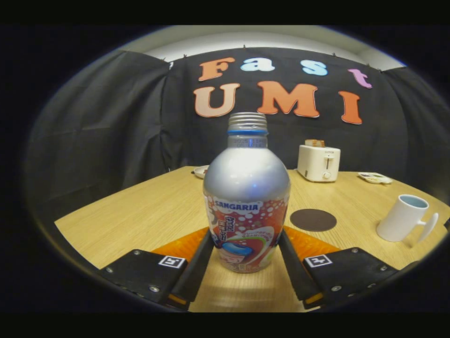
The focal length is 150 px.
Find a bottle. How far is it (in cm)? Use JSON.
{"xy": [246, 196], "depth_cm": 9.7}
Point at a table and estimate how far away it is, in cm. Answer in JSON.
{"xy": [144, 211], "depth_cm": 28.6}
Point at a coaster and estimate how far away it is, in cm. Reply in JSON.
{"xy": [313, 220], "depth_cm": 26.3}
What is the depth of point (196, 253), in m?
0.10
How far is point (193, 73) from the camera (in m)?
0.72
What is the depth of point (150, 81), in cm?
68.1
